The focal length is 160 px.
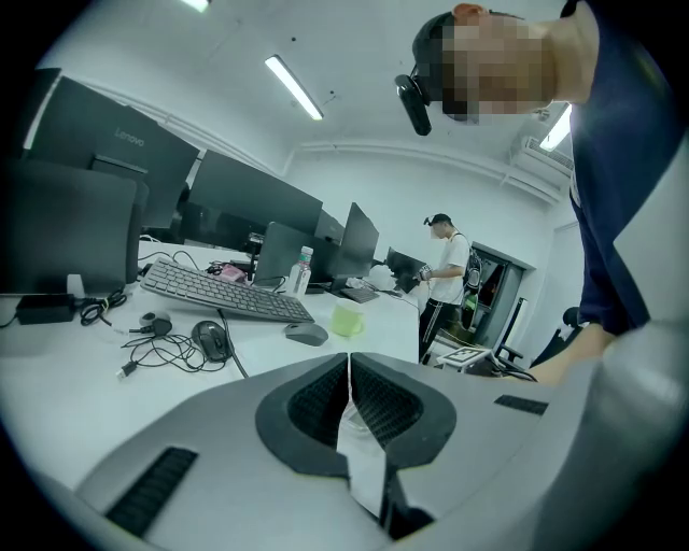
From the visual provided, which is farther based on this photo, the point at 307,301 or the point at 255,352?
the point at 307,301

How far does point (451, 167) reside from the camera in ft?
6.636

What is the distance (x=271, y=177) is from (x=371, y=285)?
1.045 metres

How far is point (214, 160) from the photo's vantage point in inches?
17.85

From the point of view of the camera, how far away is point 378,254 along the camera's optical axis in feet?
8.170

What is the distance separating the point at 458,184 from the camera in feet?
6.582

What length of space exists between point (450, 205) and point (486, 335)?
2.122m

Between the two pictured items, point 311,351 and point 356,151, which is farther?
point 356,151

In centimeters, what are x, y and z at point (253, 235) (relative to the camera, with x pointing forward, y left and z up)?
(62.1, 37.8, 16.6)

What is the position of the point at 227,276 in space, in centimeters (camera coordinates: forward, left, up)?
(48.9, 39.7, -0.4)

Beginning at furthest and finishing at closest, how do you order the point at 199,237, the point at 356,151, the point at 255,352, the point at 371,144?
the point at 356,151, the point at 371,144, the point at 199,237, the point at 255,352

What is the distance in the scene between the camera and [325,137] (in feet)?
8.929

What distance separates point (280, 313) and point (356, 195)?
2669 mm

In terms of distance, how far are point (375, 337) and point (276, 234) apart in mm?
486

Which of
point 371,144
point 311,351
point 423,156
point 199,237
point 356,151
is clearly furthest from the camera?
point 356,151

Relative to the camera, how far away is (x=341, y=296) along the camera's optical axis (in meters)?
0.815

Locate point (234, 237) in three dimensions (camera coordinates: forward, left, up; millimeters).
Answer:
(583, 447, 153)

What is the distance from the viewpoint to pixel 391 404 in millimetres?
66

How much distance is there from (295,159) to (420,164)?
259.9 cm

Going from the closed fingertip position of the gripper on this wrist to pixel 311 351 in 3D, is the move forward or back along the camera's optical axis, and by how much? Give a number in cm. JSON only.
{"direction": "forward", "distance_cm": 23.2}

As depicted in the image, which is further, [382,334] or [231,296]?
[382,334]

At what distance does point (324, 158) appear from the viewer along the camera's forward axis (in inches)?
112.09

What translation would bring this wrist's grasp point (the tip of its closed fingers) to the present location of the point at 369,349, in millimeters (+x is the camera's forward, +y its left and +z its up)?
(320, -64, -155)

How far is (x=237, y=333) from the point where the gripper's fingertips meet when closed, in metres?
0.308

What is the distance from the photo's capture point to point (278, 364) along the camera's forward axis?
10.53 inches

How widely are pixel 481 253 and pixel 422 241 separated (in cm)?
99.6

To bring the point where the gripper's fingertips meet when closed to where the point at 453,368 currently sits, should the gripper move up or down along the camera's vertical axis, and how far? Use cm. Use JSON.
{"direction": "down", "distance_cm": 6.9}
